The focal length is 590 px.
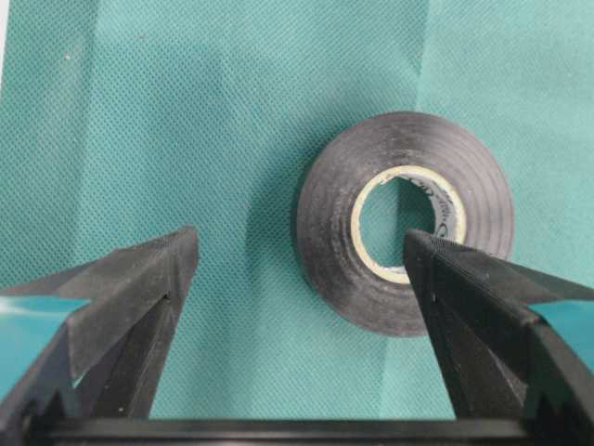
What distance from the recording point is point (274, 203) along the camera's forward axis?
19.8 centimetres

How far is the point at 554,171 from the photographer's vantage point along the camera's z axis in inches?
8.28

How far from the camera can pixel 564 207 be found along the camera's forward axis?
21.1 centimetres

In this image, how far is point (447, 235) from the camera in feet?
0.63

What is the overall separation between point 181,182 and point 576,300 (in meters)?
0.13

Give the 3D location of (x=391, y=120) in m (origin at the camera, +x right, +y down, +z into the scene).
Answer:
(0.032, -0.031, 0.184)

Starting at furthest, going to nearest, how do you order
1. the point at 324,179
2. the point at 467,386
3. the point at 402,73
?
the point at 402,73, the point at 324,179, the point at 467,386

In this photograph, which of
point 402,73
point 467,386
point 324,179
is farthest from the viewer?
point 402,73

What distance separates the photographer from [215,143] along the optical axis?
0.20 meters

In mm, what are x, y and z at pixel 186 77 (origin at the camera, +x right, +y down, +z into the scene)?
(-33, -46, 193)

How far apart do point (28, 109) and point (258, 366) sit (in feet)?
0.37

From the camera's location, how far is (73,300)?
4.27 inches

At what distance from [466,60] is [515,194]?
0.164 feet

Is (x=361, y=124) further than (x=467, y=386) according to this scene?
Yes

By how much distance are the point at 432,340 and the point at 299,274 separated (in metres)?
0.06

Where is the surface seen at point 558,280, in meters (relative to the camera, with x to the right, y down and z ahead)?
(0.052, 0.012, 0.114)

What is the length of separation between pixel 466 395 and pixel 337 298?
0.209 ft

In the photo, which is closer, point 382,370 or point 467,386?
point 467,386

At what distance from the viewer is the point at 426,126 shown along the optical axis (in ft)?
0.61

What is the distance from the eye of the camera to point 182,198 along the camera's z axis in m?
0.19

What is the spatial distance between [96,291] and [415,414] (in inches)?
5.23

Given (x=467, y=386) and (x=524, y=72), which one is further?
(x=524, y=72)

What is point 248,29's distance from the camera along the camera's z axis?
0.20 metres
